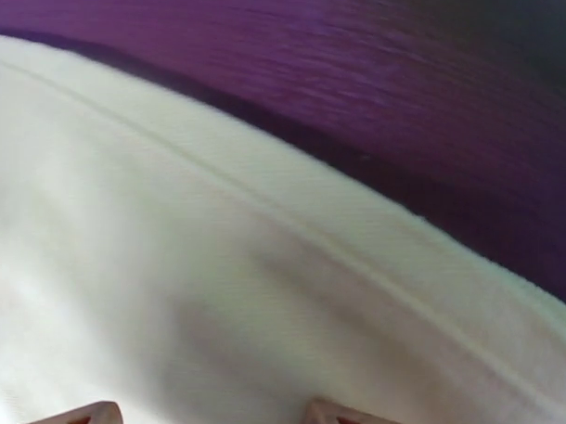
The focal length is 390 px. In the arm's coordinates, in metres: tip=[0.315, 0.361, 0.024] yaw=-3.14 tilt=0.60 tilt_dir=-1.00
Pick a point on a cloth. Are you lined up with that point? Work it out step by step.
Cloth: at (140, 251)
Spot straight below the gripper: (243, 398)
Gap right in the image ≈ -0.029 m
Gap up in the image ≈ 0.040 m
Image right, in the arm's axes = (cos(yaw), sin(yaw)) = (cos(-3.14), sin(-3.14)) = (-1.000, -0.002)
Image up, in the arm's axes = (-sin(yaw), cos(yaw)) = (0.002, -1.000)
Move = gap right × image right + gap up × image up = -0.029 × (-1.000, -0.002) + 0.040 × (0.002, -1.000) = (0.029, -0.040) m
Target = tip + move = (0.315, 0.361) + (0.029, -0.040) = (0.344, 0.321) m
Distance to move = √(0.029² + (-0.040)²) = 0.049 m
Lined up (within 0.02 m)? 0.049 ≥ 0.02, so no
